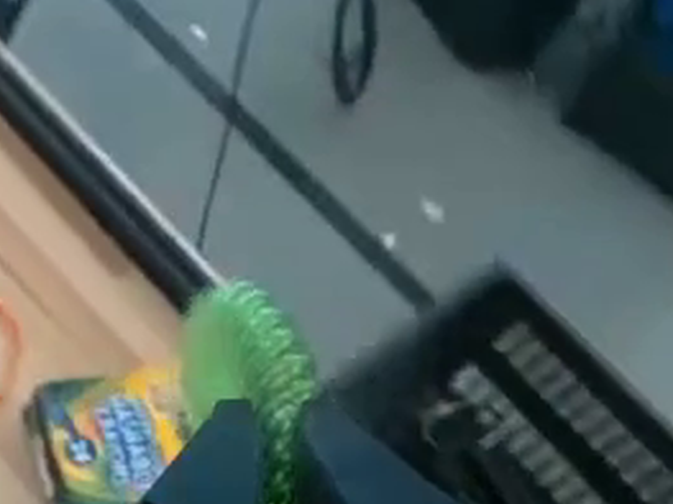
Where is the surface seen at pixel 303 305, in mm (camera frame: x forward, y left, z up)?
(1612, 69, -105)

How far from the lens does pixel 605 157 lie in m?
2.371

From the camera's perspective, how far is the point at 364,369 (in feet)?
0.767

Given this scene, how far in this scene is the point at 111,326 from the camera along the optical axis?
43.9 centimetres

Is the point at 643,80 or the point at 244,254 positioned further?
the point at 643,80

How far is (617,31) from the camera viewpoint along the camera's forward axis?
234.2 centimetres

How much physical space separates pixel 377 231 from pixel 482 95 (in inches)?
27.26

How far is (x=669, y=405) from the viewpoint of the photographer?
1.849 metres

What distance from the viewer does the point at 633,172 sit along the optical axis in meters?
2.364

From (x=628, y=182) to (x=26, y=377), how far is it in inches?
84.58

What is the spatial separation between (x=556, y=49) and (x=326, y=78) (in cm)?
78.3

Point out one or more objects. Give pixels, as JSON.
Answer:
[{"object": "green ring", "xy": [252, 379]}]

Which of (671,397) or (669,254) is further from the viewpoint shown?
(669,254)

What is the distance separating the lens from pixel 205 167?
1.746m

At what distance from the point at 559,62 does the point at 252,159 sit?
1.118 m

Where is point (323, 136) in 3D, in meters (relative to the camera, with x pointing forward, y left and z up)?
(1.973, 0.037, 0.268)

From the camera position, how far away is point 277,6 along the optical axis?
7.378 feet

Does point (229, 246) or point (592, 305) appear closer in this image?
point (229, 246)
